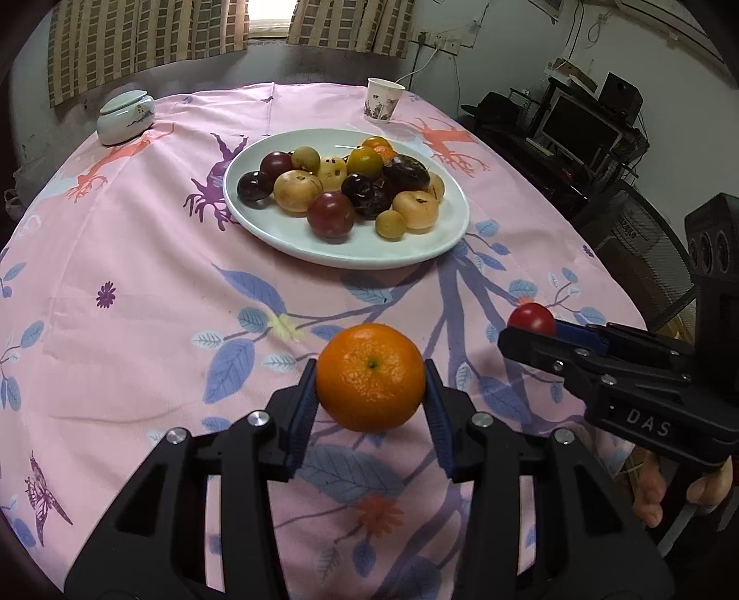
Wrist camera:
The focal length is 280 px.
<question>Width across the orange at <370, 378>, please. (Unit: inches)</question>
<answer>About 1.6 inches</answer>
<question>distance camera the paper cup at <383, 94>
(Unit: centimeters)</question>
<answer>About 42.3 centimeters</answer>
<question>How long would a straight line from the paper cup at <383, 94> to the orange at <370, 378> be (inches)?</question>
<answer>About 20.0 inches</answer>
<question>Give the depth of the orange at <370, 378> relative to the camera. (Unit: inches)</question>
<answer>About 3.8 inches</answer>
